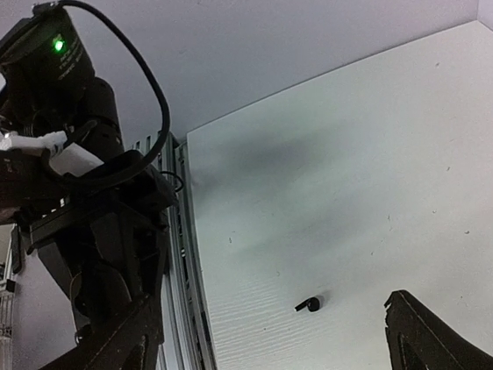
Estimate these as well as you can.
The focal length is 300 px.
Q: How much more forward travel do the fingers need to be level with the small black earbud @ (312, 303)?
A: Approx. 16 cm
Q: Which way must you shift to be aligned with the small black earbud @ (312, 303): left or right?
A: Right
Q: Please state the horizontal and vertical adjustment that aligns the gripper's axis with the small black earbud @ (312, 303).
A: Right: 5 cm and down: 21 cm
